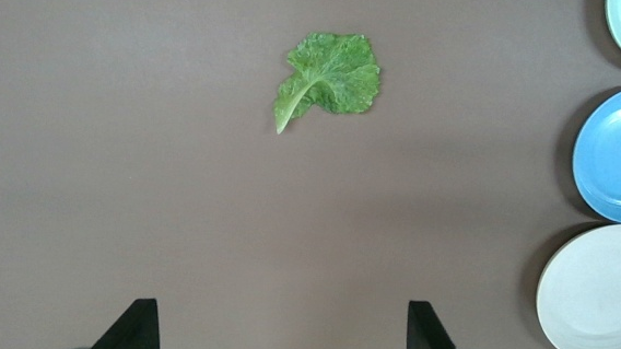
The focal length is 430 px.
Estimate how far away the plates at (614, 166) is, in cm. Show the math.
True size ≈ 17.9 cm
Edges: (614, 95), (614, 221)
Size in the image = 221 - 95 = 126 px
Distance from the camera = focal length * true size / size in the image = 430 * 17.9 / 126 = 61.1 cm
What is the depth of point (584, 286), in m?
0.63
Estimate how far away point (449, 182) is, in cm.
61.9
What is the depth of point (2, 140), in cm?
62.3
